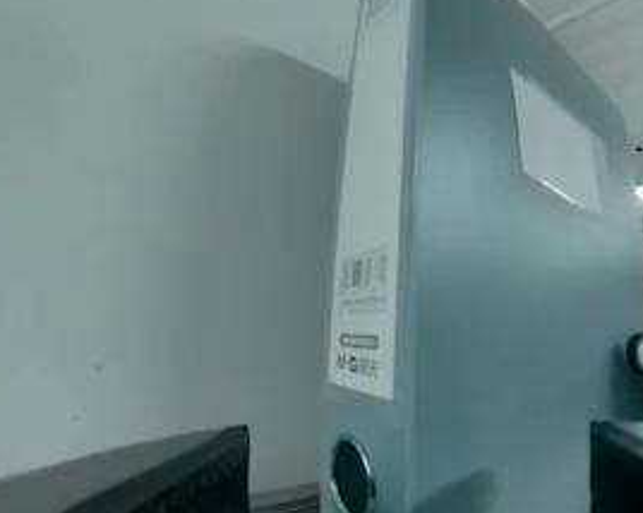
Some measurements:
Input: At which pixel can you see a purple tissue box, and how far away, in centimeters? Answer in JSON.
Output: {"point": null, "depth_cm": null}
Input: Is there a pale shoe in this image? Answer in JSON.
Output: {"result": false}
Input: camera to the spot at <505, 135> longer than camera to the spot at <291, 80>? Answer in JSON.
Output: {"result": false}
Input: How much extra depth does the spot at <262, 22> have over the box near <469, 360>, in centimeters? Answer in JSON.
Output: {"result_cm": 12.7}
